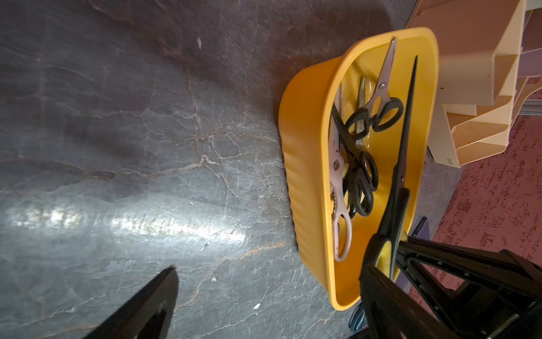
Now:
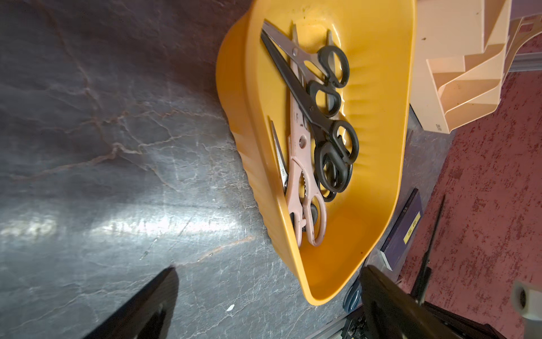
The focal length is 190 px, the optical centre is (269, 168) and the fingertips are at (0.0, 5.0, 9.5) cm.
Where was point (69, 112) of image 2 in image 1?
[181, 130]
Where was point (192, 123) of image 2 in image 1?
[255, 143]
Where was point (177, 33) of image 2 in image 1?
[256, 77]
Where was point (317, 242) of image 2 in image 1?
[341, 259]
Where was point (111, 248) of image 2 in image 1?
[185, 237]
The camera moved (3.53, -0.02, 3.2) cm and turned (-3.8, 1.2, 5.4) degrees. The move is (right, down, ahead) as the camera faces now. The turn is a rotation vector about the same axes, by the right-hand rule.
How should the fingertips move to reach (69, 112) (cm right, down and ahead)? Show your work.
In image 1: (181, 130)
Lens distortion: small
Without the rotation = (181, 130) rotated by (3.8, -1.2, -5.4) degrees = (171, 125)
Disparity in x = 171 - 69 = 102 px
Pixels from centre = 171 - 269 = -98 px
Depth = (focal length × move right - pixels from centre × move ahead) / disparity = (190 × 3.53 - (-98) × 3.2) / 102 = (670.7 - (-313.6)) / 102 = 984.3 / 102 = 9.7 cm
Right of the camera ≈ -10.2 cm
Down from the camera ≈ -2.7 cm
From the fingertips = (right, down, depth) - fingertips = (-10.2, -2.7, 9.7) - (0.0, 5.0, 9.5) = (-10.2, -7.7, 0.2) cm
Would the fingertips close on that exact spot? no
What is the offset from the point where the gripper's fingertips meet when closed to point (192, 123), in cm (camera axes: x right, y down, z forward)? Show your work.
In image 1: (255, 143)
Lens distortion: small
Without the rotation = (255, 143) rotated by (3.8, -1.2, -5.4) degrees = (248, 132)
Disparity in x = 248 - 192 = 56 px
Pixels from centre = 248 - 269 = -21 px
Depth = (focal length × move right - pixels from centre × move ahead) / disparity = (190 × 3.53 - (-21) × 3.2) / 56 = (670.7 - (-67.2)) / 56 = 737.9 / 56 = 13.2 cm
Right of the camera ≈ -5.3 cm
Down from the camera ≈ -2.9 cm
From the fingertips = (right, down, depth) - fingertips = (-5.3, -2.9, 13.2) - (0.0, 5.0, 9.5) = (-5.3, -7.9, 3.7) cm
Would the fingertips close on that exact spot? no
